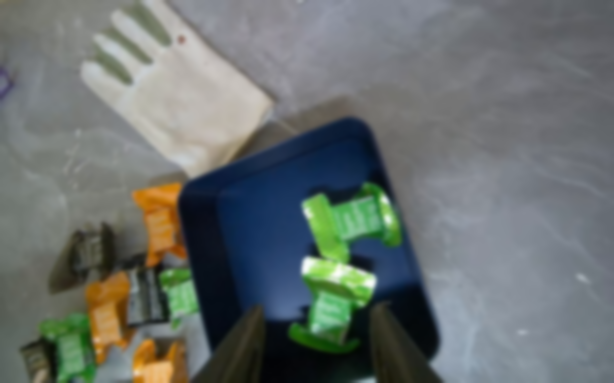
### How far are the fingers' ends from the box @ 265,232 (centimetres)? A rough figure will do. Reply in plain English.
Looks like 16 cm.

